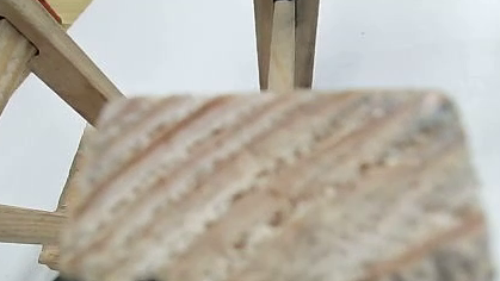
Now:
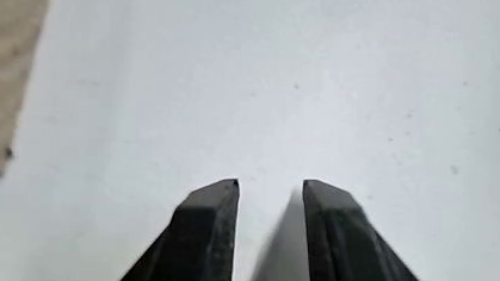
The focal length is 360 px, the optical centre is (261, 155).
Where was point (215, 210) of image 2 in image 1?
on the gripper
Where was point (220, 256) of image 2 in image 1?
on the gripper
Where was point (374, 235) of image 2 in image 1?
on the gripper
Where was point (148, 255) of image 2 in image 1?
on the gripper
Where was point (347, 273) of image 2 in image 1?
on the gripper
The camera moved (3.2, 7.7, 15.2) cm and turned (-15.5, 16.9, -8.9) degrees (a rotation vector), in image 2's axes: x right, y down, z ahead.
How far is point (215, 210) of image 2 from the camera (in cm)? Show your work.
Match in image 1: it moves with the camera, so can't triangulate
Depth by eye: about 7.6 cm
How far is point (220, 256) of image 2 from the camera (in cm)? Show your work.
Match in image 1: it moves with the camera, so can't triangulate
Depth by eye: about 7.6 cm
